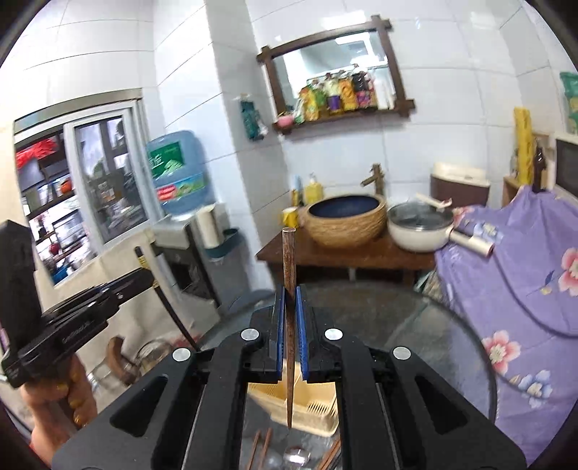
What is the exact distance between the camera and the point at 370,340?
1.550 feet

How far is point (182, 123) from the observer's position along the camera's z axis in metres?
1.00

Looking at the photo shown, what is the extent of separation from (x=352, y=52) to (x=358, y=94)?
30.0 cm

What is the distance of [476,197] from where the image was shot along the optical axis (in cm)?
67.6

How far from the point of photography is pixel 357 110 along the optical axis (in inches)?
35.57

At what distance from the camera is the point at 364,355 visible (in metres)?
0.07

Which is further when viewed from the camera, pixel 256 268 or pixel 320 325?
pixel 256 268

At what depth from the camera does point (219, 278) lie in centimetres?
106.8

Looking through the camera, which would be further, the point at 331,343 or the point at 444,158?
the point at 444,158

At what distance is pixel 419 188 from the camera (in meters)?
1.00

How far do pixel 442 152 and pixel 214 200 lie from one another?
1208 mm

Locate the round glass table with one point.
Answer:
(415, 325)

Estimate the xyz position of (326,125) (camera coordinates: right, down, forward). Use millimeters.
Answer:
(203, -578, 1092)

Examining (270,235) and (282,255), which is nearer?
(282,255)

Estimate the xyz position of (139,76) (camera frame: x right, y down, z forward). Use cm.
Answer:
(-88.0, -92.5, 83.9)

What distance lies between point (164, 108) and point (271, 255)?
1.07 m

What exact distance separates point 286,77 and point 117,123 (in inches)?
39.89

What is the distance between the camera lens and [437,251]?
69.7 cm
